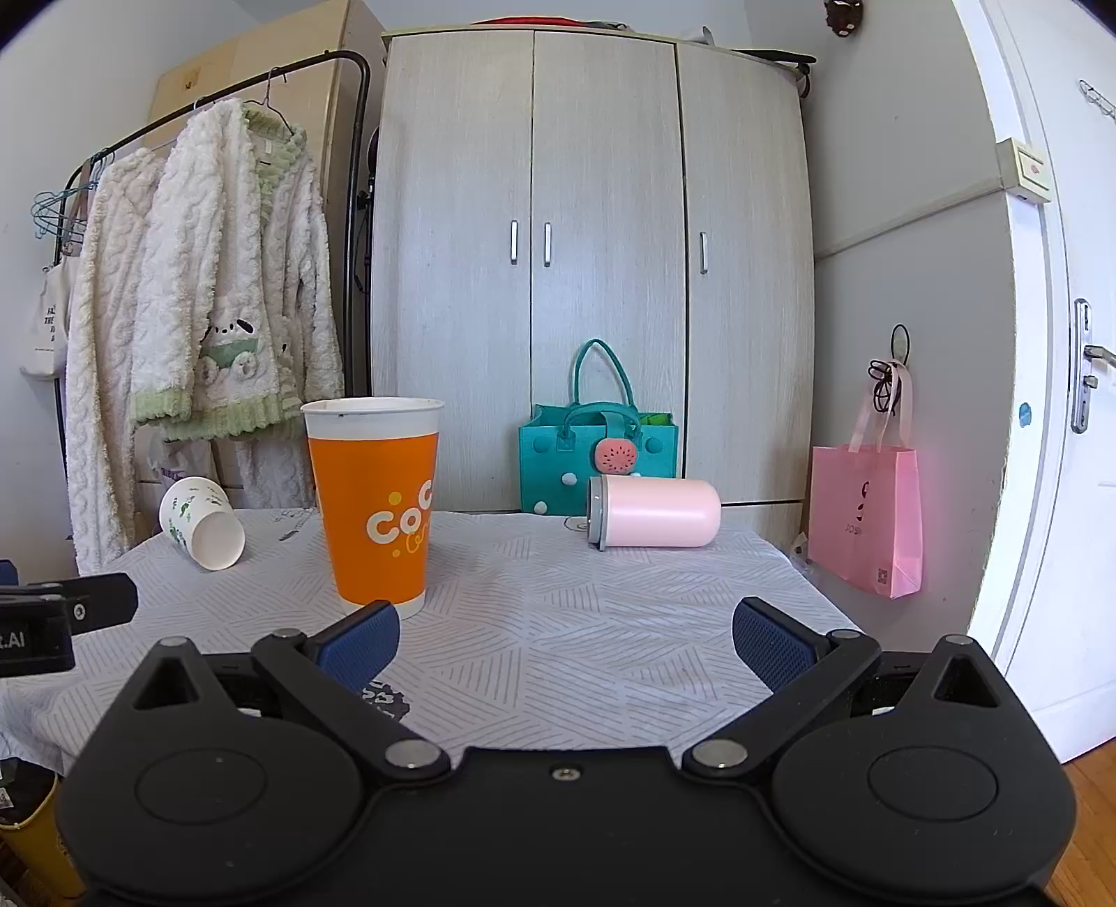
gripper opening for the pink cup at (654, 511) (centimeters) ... 6.0
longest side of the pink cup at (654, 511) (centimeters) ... 11.6
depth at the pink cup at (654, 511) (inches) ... 17.0
